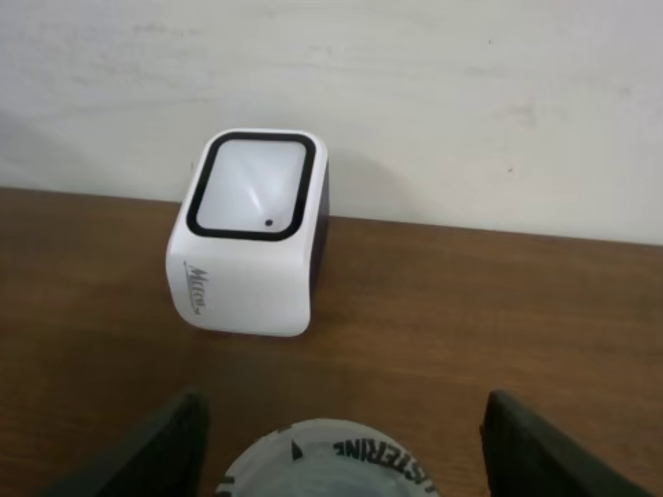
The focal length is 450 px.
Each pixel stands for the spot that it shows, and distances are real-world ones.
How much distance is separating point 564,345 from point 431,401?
3.78 inches

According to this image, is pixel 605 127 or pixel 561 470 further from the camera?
pixel 605 127

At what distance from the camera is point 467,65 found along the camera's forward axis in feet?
0.961

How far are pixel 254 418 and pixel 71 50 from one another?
307mm

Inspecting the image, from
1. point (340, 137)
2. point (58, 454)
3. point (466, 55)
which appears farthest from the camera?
point (340, 137)

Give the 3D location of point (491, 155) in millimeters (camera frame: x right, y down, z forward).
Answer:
(119, -69, 329)

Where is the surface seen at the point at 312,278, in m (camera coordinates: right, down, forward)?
(-0.012, 0.019, 0.285)

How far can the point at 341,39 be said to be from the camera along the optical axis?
0.299 metres

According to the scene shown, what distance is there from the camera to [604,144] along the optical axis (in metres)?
0.307

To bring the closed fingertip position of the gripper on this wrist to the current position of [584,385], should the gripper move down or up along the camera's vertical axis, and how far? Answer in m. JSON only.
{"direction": "down", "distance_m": 0.046}

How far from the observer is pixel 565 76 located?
11.20 inches

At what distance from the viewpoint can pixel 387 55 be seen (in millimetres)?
300

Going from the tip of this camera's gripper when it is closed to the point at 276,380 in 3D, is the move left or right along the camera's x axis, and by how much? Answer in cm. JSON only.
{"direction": "left", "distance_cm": 3.5}

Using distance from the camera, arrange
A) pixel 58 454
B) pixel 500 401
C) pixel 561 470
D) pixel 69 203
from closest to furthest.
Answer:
pixel 561 470, pixel 500 401, pixel 58 454, pixel 69 203

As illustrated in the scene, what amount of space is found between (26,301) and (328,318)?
220mm

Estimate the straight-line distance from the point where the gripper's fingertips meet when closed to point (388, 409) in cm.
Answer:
16.9

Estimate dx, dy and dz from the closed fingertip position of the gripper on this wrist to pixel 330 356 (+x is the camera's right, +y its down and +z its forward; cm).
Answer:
(-0.2, 3.3, 18.6)

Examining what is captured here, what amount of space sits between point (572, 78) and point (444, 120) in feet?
0.279

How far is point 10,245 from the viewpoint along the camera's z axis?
1.245ft

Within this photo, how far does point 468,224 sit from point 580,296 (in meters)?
0.103

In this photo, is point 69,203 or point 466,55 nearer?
point 466,55

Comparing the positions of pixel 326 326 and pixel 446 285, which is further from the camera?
pixel 446 285

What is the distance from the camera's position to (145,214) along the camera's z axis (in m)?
0.402

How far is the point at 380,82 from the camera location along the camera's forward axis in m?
0.312

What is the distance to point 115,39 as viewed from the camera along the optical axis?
0.332 m

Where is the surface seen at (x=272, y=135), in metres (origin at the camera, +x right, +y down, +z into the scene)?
(-0.040, -0.077, 0.309)

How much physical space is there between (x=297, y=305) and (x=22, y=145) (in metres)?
0.328
